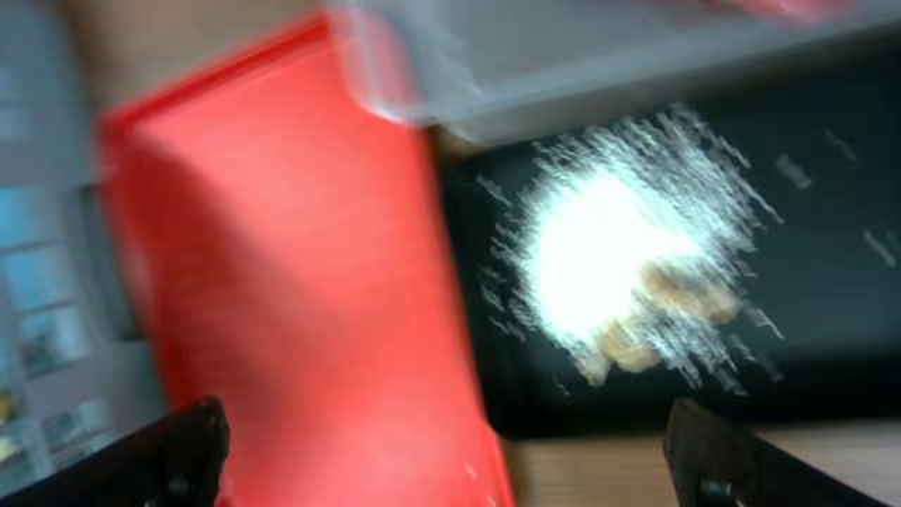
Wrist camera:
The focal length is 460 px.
> Q: how far are the fingertips from the black tray seen at (821, 119)? [centimetres]
26.7
> Q: how far are the fingertips from the red tray seen at (273, 188)? [centimetres]
31.1
